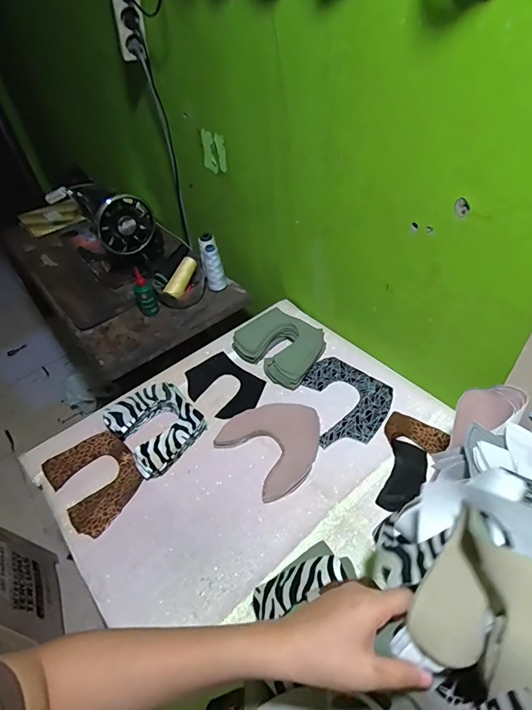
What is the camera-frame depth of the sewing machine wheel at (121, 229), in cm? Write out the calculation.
Opposite edges: (125, 194), (125, 256)
Physical span parallel to the image plane: about 14.4 cm
Apparent span = 256 - 194 = 62 px
Focal length: about 410 px
Depth = focal length * physical span / apparent span = 410 * 14.4 / 62 = 95.2 cm
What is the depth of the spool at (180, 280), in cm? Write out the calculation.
Opposite edges: (194, 259), (170, 296)
Physical span parallel to the image plane: about 10.5 cm
Apparent span = sqrt((194 - 170)^2 + (296 - 259)^2) = 44 px
Depth = focal length * physical span / apparent span = 410 * 10.5 / 44 = 97.8 cm
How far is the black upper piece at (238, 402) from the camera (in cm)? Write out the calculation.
Opposite edges: (194, 366), (253, 408)
Physical span parallel to the image plane: about 14.1 cm
Apparent span = sqrt((253 - 194)^2 + (408 - 366)^2) = 72 px
Depth = focal length * physical span / apparent span = 410 * 14.1 / 72 = 80.3 cm
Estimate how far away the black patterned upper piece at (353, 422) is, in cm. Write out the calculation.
Opposite edges: (303, 386), (390, 386)
Physical span parallel to the image plane: about 15.7 cm
Apparent span = 390 - 303 = 87 px
Depth = focal length * physical span / apparent span = 410 * 15.7 / 87 = 74.0 cm
